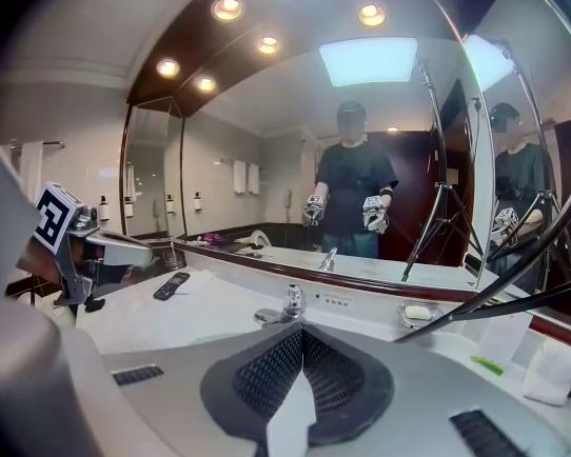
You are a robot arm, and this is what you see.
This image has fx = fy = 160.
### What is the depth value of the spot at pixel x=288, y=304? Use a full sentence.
Seen from the camera, the spot at pixel x=288, y=304 lies at a depth of 34 cm.

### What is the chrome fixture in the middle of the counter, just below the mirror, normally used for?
Running water into the sink

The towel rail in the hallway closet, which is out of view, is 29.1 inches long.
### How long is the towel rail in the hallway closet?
The towel rail in the hallway closet is 29.1 inches long.

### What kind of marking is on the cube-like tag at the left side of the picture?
It has a black-and-white pattern of squares, like a printed fiducial marker.

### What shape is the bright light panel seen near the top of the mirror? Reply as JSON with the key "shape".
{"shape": "rectangle"}

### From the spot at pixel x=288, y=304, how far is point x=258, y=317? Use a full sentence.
The spot at pixel x=288, y=304 and point x=258, y=317 sit about 14 cm from each other.

